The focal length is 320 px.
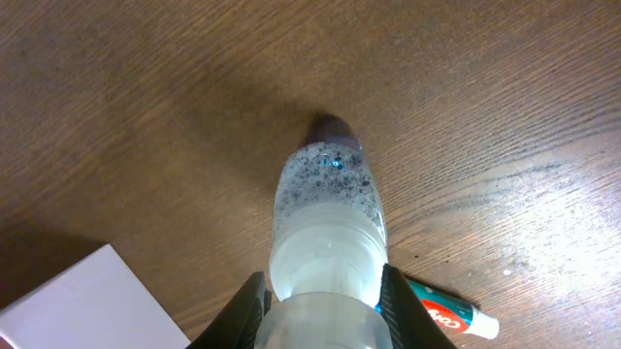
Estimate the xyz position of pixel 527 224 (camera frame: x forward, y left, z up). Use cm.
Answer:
(22.5, -15.9, -3.7)

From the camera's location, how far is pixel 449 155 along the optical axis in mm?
217

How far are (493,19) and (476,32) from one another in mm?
12

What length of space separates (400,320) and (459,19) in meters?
0.195

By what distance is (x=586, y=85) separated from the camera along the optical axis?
0.651ft

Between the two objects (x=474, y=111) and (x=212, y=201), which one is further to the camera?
(x=212, y=201)

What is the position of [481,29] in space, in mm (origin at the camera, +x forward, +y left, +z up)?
(195, -109, 90)

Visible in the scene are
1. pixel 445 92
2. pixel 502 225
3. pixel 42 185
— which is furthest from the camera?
pixel 42 185

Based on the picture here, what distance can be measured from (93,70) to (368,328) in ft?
0.821

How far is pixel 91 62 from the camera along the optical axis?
0.727ft

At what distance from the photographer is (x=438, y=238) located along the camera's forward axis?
23.4 centimetres

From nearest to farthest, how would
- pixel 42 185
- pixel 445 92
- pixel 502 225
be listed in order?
1. pixel 445 92
2. pixel 502 225
3. pixel 42 185

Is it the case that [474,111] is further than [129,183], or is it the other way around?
[129,183]

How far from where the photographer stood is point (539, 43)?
194mm

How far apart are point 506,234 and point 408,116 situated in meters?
0.114

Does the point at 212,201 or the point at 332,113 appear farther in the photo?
the point at 212,201

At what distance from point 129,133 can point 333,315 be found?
223mm

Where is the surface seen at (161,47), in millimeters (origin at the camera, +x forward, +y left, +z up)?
(215, 100, 86)

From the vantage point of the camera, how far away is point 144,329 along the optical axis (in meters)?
0.238

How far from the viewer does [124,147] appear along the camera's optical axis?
23.6 cm

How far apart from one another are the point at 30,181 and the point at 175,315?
0.527ft

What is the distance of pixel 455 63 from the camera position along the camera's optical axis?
7.94 inches

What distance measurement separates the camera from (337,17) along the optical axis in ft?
0.658
